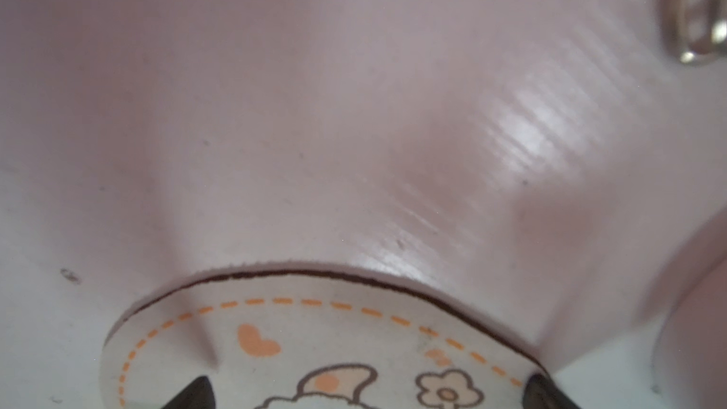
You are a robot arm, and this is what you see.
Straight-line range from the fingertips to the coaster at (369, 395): 0.009 meters.
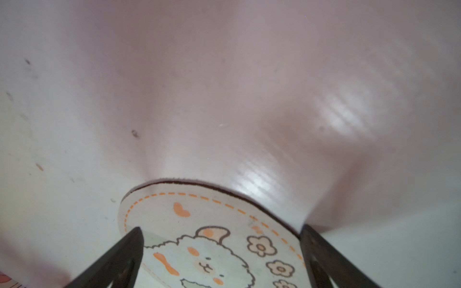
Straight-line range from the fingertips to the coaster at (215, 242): 0.032 meters.
